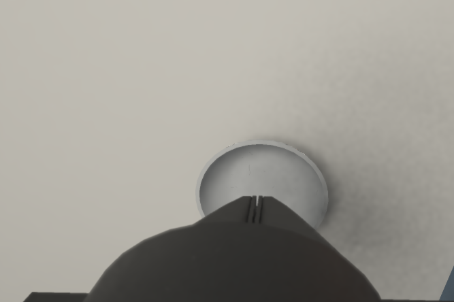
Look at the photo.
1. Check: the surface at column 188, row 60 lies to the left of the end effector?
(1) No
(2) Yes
(2) Yes
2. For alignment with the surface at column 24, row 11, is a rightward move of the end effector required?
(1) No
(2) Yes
(1) No
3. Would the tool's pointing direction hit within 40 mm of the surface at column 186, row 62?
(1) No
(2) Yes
(1) No
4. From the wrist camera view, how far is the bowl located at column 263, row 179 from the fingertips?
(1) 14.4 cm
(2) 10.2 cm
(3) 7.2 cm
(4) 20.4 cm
(1) 14.4 cm
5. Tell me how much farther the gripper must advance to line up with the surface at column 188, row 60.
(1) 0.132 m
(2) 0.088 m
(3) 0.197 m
(1) 0.132 m
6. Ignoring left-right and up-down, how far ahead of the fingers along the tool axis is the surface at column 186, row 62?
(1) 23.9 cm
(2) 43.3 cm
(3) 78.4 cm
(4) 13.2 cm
(4) 13.2 cm
